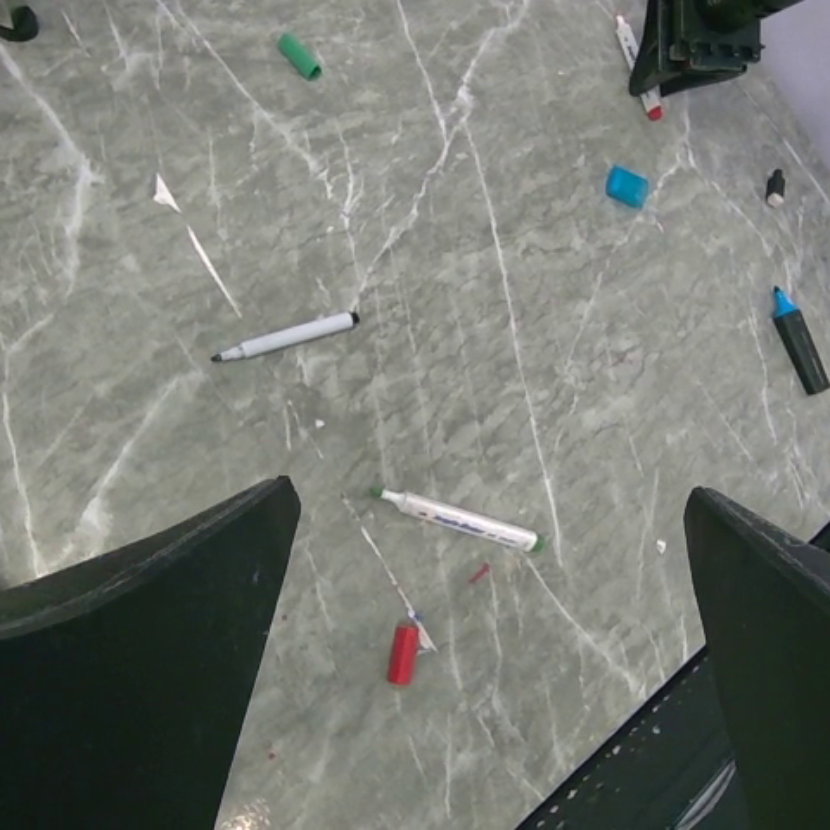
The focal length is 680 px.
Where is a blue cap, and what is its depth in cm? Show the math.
Pixel: (626, 184)
Endpoints: (607, 178), (647, 198)
Size in the image = √((647 - 607)² + (198 - 178)²) = 45 px
True size ≈ 3.7 cm
Distance = focal length · true size / size in the image = 680 · 3.7 / 45 = 55.9 cm
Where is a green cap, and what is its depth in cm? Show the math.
Pixel: (300, 56)
Endpoints: (281, 36), (317, 78)
Size in the image = √((317 - 281)² + (78 - 36)²) = 55 px
True size ≈ 3.6 cm
Distance = focal length · true size / size in the image = 680 · 3.6 / 55 = 44.5 cm
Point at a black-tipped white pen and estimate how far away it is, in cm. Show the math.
Pixel: (287, 336)
Endpoints: (211, 359), (359, 316)
Size in the image = √((359 - 211)² + (359 - 316)²) = 154 px
True size ≈ 8.8 cm
Distance = focal length · true size / size in the image = 680 · 8.8 / 154 = 38.9 cm
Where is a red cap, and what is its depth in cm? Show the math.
Pixel: (403, 652)
Endpoints: (397, 685), (409, 624)
Size in the image = √((409 - 397)² + (685 - 624)²) = 62 px
True size ≈ 3.2 cm
Distance = focal length · true size / size in the image = 680 · 3.2 / 62 = 35.1 cm
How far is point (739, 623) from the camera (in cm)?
11.2
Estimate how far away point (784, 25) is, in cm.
70.9
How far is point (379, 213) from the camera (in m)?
0.450
